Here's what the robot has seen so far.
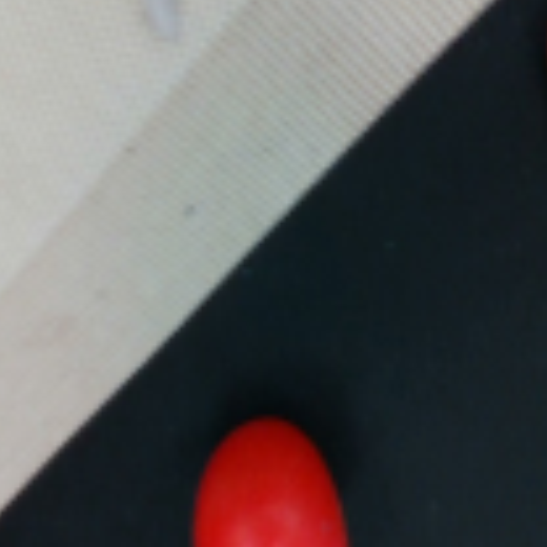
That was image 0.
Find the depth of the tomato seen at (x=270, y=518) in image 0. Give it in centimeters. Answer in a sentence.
The photo places the tomato seen at (x=270, y=518) in image 0 at a depth of 19.8 cm.
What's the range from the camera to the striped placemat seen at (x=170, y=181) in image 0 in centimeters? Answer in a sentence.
The camera is separated from the striped placemat seen at (x=170, y=181) in image 0 by 18.5 cm.
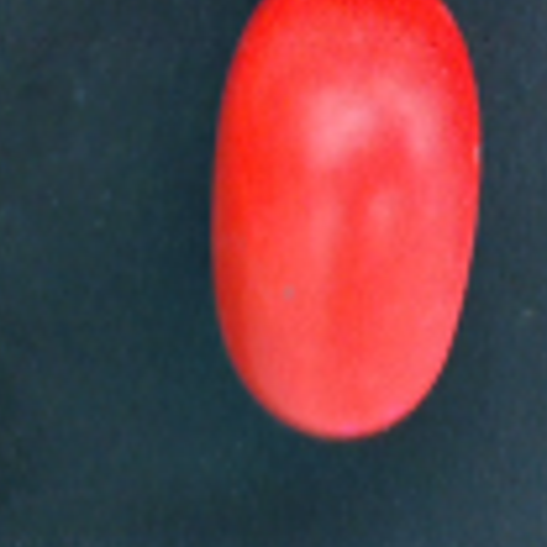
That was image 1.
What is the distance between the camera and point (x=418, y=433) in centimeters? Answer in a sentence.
Point (x=418, y=433) lies at roughly 17.0 cm from the camera.
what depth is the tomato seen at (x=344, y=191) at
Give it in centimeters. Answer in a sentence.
In camera coordinates, the tomato seen at (x=344, y=191) has a depth of 10.3 cm.
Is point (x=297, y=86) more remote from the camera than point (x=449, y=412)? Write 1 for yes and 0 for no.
0
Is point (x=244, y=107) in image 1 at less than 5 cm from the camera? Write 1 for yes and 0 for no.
0
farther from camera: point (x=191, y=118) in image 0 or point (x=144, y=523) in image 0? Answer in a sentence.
Of point (x=191, y=118) in image 0 and point (x=144, y=523) in image 0, the one with the larger depth is point (x=144, y=523) in image 0.
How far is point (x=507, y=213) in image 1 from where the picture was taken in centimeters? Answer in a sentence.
As far as I can tell, point (x=507, y=213) in image 1 is 14.6 cm from the camera.
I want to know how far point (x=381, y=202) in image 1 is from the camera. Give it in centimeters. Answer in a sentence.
The z-distance from the camera to point (x=381, y=202) in image 1 is 10.4 cm.
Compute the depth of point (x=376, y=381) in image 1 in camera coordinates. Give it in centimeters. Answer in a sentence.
The z-distance from the camera to point (x=376, y=381) in image 1 is 11.4 cm.
